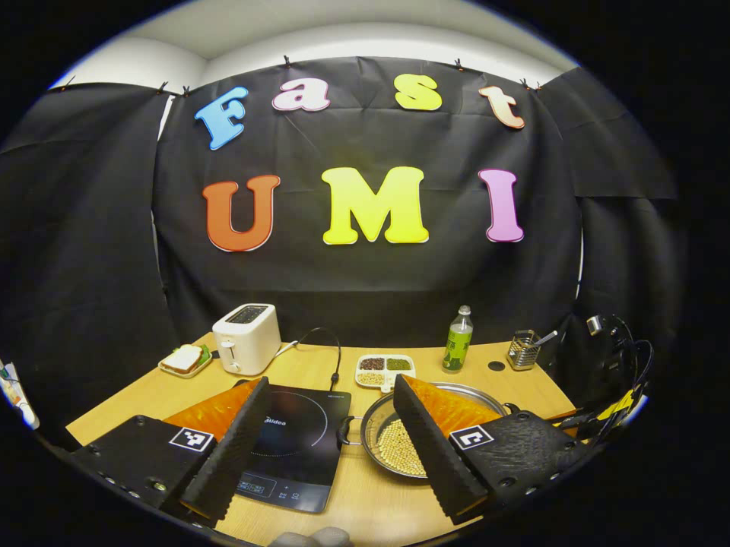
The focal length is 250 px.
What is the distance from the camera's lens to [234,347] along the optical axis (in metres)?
0.50

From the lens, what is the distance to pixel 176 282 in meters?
0.76

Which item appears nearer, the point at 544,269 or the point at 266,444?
the point at 266,444

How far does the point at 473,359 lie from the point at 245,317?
2.117ft

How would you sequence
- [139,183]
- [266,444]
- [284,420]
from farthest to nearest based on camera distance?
[139,183] > [284,420] > [266,444]

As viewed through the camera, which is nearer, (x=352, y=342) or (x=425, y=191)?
(x=425, y=191)

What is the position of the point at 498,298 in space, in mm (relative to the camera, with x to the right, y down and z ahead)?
(476, 98, 767)

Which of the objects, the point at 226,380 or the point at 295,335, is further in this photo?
the point at 295,335

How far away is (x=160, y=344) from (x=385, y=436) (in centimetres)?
92.2

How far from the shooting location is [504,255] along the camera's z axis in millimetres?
740

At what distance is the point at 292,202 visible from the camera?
731 mm

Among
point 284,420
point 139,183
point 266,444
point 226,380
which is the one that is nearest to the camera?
point 266,444

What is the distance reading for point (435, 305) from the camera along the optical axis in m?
0.79

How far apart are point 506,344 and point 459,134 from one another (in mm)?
822

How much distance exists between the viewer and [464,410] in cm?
9.7

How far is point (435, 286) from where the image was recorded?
77.4cm

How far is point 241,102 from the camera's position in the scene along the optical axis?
25.47 inches

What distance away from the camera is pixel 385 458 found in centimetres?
25.2

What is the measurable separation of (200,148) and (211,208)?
0.32 m

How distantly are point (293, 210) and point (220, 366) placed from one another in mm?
591

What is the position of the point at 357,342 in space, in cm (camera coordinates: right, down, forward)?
(-2.4, 26.9, 80.8)

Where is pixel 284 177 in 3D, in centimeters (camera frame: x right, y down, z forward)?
(-26.0, -36.6, 71.7)

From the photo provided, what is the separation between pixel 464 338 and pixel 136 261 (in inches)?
43.49
